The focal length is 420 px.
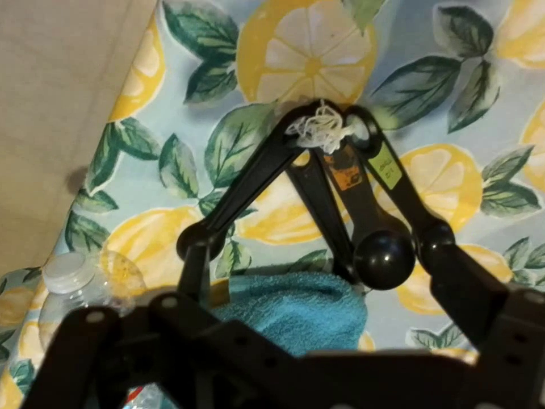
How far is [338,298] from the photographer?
0.917 feet

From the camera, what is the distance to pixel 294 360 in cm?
8.6

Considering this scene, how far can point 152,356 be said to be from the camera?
4.41 inches

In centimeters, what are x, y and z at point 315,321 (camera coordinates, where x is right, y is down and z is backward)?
(2.9, 8.0, -28.9)

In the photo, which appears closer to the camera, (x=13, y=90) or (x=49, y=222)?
(x=13, y=90)

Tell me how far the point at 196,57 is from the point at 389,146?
4.83 inches

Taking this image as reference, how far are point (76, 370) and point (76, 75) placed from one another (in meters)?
1.010

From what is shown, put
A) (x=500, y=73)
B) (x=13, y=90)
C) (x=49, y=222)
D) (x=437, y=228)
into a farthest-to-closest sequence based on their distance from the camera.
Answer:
(x=49, y=222) > (x=13, y=90) > (x=437, y=228) > (x=500, y=73)

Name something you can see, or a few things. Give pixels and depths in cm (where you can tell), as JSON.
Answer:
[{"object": "teal towel", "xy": [298, 313], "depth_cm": 28.4}, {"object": "clear plastic bottle", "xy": [72, 284]}]

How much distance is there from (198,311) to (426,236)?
204 mm

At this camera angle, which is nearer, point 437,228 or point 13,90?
point 437,228

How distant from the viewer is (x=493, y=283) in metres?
0.131

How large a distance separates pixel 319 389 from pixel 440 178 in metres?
0.228

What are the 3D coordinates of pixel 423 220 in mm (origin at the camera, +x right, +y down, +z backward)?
(97, 10, -274)

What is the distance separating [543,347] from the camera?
0.302ft

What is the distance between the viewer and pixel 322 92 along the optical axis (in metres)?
0.237

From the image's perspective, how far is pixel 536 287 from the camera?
1.103ft

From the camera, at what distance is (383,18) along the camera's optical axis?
0.718 feet
